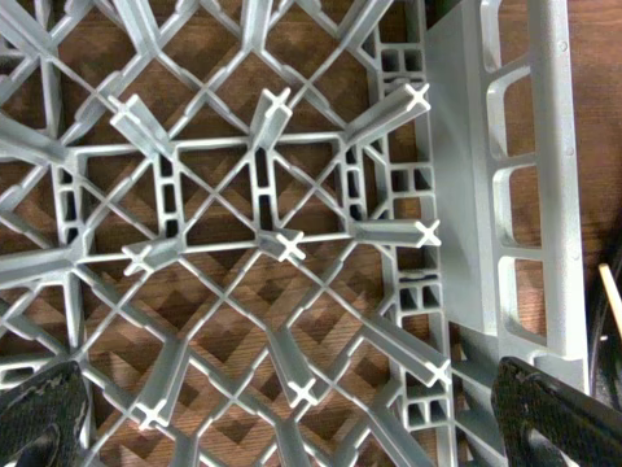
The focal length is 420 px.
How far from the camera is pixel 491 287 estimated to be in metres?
0.21

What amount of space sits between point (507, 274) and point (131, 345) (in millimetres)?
197

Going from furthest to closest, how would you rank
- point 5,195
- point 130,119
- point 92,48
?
point 92,48, point 5,195, point 130,119

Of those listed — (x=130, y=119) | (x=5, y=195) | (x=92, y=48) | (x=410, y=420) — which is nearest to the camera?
(x=130, y=119)

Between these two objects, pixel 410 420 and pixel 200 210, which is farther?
pixel 410 420

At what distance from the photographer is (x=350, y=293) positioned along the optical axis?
249 mm

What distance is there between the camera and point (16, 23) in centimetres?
17.6

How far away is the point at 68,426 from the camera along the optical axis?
0.09m

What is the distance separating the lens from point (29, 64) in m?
0.20

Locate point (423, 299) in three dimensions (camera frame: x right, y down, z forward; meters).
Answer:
(0.066, 0.039, 0.251)

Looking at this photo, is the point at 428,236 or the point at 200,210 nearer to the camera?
the point at 428,236

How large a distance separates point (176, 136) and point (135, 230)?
5.5cm

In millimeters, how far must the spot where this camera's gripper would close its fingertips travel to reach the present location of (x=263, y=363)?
151

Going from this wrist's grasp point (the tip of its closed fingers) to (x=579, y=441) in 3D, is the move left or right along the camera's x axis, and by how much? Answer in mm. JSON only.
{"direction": "right", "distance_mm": 49}

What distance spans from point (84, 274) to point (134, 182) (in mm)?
54

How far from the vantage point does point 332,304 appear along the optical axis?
249mm

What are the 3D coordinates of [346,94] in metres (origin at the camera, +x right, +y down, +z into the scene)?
(0.020, -0.080, 0.242)

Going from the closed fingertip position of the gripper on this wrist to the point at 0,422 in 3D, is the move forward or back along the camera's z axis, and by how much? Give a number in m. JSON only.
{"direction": "back", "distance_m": 0.028}

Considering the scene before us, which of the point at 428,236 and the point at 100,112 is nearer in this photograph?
the point at 428,236

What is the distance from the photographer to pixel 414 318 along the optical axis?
0.843 ft

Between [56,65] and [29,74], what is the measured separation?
0.02m

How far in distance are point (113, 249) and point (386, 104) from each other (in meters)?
0.16

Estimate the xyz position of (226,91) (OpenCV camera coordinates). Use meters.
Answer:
(-0.047, -0.078, 0.229)

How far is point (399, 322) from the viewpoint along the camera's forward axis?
0.24 meters

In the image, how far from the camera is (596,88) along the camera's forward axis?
11.10 inches

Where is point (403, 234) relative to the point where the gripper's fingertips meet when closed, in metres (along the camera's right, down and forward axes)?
(0.043, -0.034, 0.082)

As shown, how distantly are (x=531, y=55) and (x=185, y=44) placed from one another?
17.0 cm
